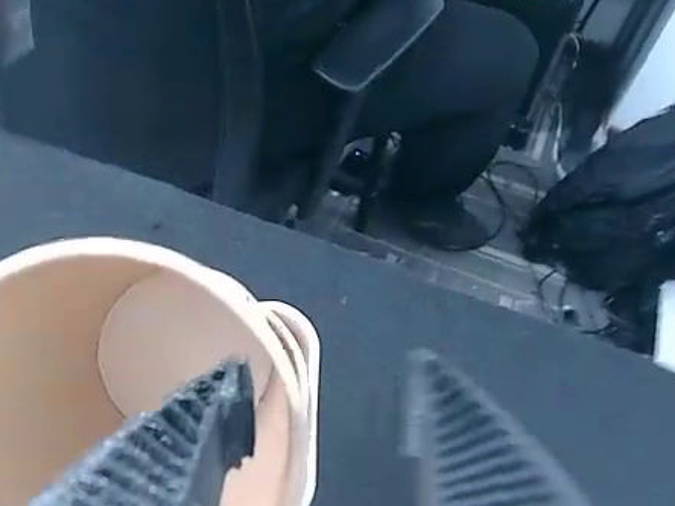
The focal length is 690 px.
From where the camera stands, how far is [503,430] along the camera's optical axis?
0.11 meters

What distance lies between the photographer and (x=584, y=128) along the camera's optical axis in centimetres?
165.6

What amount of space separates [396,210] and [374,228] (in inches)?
2.66

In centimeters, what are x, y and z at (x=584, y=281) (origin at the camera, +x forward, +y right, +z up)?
(128.9, 44.9, -5.3)

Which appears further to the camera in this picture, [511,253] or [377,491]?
[511,253]

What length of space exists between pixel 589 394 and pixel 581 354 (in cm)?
2.5

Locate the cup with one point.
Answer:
(35, 386)

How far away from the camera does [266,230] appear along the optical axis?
43.6 centimetres

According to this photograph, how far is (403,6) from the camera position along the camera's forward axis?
2.373ft

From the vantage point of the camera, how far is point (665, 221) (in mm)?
1090

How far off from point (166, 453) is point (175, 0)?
0.54 metres

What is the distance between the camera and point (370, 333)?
39.8cm

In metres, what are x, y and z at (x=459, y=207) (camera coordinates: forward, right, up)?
(1.429, 0.250, 0.093)

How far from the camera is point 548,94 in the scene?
1721 millimetres

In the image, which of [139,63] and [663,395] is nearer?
[663,395]

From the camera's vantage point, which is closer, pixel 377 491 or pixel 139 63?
pixel 377 491

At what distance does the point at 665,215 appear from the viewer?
1086mm

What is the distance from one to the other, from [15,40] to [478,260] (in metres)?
0.96
